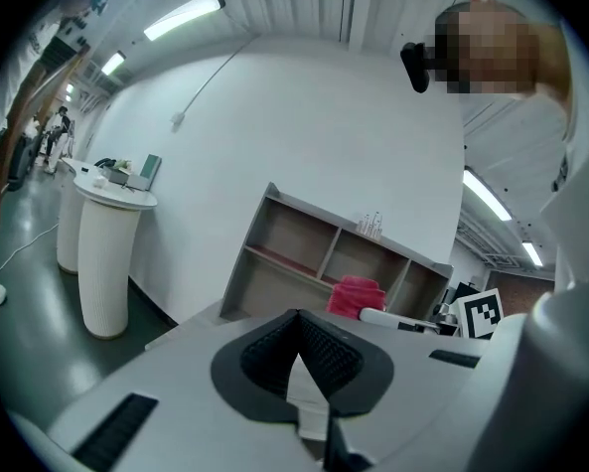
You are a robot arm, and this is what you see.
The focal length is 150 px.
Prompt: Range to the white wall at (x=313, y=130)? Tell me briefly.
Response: Somewhere near 69.3 cm.

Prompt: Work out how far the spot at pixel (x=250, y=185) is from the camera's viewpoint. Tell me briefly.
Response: About 71.5 cm from the camera.

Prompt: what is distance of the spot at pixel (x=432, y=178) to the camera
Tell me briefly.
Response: 61.5 cm from the camera.

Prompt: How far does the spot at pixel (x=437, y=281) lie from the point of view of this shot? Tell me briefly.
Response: Looks like 52.5 cm.

